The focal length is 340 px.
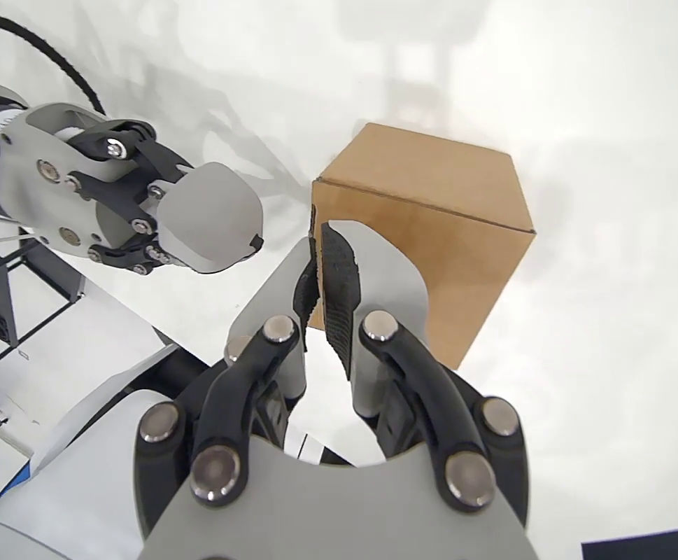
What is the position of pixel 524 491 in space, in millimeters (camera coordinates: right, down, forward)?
(35, 40, 64)

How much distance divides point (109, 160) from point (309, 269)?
109mm

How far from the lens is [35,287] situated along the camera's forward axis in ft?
5.286

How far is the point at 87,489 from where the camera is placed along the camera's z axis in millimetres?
367

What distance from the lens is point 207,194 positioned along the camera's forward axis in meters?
0.154

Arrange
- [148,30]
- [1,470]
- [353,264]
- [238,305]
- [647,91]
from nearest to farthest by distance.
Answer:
[353,264]
[647,91]
[148,30]
[238,305]
[1,470]

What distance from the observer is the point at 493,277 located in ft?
0.446

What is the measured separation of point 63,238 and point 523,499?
0.221 m

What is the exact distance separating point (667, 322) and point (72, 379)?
278.1 centimetres

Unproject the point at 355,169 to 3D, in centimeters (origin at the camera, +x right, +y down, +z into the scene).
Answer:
(0.5, -4.4, 13.4)

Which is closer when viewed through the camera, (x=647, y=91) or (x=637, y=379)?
(x=647, y=91)

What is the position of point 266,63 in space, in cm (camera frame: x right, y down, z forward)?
(-4.4, -12.3, 18.1)

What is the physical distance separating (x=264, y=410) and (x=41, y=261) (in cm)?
187.7

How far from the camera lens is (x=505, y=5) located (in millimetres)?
130

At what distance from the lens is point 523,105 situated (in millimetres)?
153

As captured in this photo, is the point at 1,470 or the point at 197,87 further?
the point at 1,470

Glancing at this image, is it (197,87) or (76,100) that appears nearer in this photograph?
(197,87)

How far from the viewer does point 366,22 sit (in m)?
0.153

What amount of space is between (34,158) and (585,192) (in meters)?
0.265

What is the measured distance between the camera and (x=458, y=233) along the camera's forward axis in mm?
128

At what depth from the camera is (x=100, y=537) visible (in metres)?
0.348

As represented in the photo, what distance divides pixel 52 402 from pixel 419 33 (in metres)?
3.361

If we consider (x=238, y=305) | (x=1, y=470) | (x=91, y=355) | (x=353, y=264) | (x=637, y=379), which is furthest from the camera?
(x=1, y=470)
